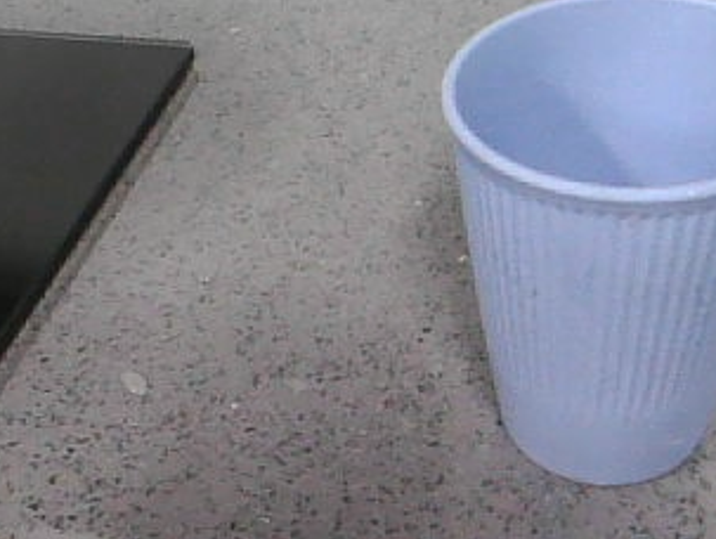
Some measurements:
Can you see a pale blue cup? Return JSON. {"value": true}
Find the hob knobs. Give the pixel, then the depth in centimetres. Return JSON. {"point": null, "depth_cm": null}
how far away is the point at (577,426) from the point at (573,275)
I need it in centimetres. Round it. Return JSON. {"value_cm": 6}
